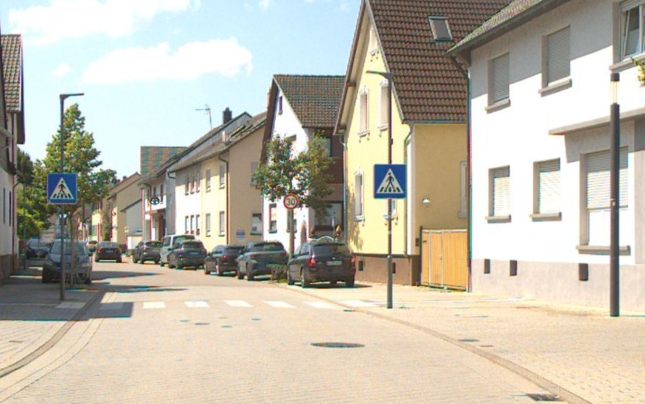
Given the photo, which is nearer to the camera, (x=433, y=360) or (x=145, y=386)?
(x=145, y=386)

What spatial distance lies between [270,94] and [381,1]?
54.7ft

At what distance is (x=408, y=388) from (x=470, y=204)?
22.7 m

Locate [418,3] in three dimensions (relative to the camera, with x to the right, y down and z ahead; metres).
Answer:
(3.43, -6.72, 42.93)

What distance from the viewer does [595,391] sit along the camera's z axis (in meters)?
12.0

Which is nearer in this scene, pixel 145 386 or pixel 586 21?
pixel 145 386

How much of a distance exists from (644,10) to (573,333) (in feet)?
28.6

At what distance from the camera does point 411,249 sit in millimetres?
39194

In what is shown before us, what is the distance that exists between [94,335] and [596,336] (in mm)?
7966

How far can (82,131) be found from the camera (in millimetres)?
39187

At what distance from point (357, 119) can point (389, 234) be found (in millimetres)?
5537

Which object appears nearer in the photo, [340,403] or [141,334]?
[340,403]

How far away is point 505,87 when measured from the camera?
32.3 meters

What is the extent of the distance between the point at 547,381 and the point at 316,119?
132ft

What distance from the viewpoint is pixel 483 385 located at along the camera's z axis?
12.5 m

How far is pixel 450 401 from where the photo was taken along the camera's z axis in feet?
37.1

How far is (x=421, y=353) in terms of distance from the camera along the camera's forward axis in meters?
15.9

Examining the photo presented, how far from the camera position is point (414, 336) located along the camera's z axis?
18.3 meters

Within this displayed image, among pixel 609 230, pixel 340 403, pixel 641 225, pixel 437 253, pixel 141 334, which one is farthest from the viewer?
pixel 437 253

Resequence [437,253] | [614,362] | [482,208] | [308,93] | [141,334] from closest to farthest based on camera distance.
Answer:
[614,362], [141,334], [482,208], [437,253], [308,93]

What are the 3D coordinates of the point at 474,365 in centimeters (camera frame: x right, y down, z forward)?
(186, 190, 1461)

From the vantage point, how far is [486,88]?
33486 mm

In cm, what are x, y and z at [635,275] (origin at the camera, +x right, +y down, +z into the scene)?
(635, 142, 2421)
